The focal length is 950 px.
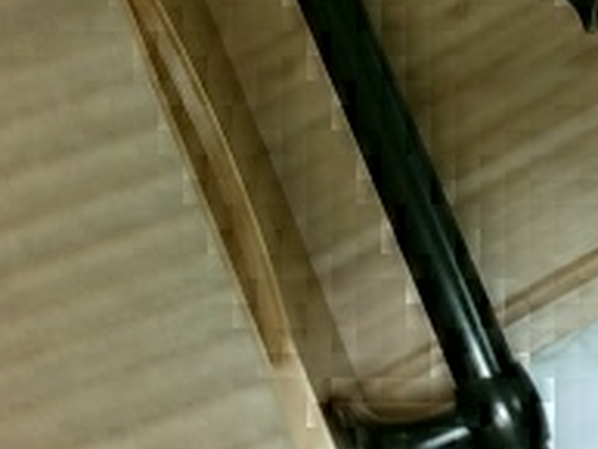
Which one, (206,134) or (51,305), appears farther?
(51,305)

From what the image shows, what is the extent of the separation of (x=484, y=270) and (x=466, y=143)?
0.173 ft

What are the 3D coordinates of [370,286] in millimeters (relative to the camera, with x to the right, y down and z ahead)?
(29, 25, 391)

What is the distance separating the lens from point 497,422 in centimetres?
31.0

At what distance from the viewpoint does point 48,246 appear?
41.4 cm

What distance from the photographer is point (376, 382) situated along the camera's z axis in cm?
38.8

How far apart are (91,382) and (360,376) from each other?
11.1cm

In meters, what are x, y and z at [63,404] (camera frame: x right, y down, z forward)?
(-0.095, 0.073, 0.413)

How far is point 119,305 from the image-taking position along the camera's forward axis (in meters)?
0.407

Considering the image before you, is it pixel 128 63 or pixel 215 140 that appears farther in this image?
pixel 128 63

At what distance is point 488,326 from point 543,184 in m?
0.085

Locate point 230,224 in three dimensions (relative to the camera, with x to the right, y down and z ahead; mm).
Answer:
(-22, 0, 317)

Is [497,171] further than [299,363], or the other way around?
[497,171]

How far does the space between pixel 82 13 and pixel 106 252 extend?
0.332 ft

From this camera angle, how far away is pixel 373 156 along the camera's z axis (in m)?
0.332

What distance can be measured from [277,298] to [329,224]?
9.3 cm

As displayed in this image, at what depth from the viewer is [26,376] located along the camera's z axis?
416 mm

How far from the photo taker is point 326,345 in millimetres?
358

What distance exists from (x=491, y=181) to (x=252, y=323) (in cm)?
13.1

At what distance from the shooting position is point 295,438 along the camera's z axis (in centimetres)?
30.1

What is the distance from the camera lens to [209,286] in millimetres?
400
